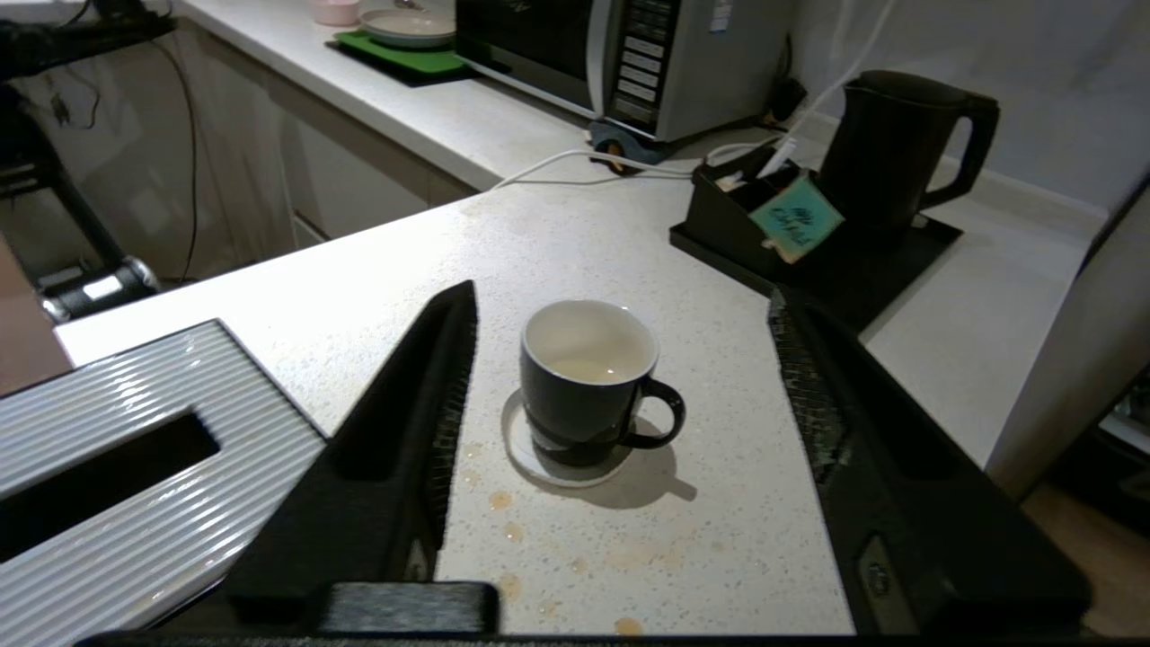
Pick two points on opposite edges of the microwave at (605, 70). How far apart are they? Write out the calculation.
Real span ≈ 49.3 cm
Endpoints: (477, 70), (777, 70)
Span in pixels = 777 - 477 = 300 px
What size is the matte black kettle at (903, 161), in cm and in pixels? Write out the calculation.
Real span ≈ 16.5 cm
Endpoints: (884, 228), (928, 79)
Span in pixels = √((928 - 884)² + (228 - 79)²) = 155 px
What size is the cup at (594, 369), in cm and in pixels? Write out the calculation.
Real span ≈ 10.7 cm
Endpoints: (576, 300), (615, 447)
Span in pixels = √((615 - 576)² + (447 - 300)²) = 152 px
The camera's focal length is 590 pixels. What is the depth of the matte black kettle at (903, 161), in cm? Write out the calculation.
Distance from the camera = focal length · real span / span in pixels = 590 · 16.5 / 155 = 62.8 cm
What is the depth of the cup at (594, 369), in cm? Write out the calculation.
Distance from the camera = focal length · real span / span in pixels = 590 · 10.7 / 152 = 41.5 cm
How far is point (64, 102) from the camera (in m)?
1.14
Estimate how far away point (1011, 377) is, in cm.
54.8
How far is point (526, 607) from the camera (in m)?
0.34
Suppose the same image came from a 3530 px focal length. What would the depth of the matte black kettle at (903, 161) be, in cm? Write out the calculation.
Distance from the camera = focal length · real span / span in pixels = 3530 · 16.5 / 155 = 375.8 cm
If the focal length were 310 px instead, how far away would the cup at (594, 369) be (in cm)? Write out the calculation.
Distance from the camera = focal length · real span / span in pixels = 310 · 10.7 / 152 = 21.8 cm
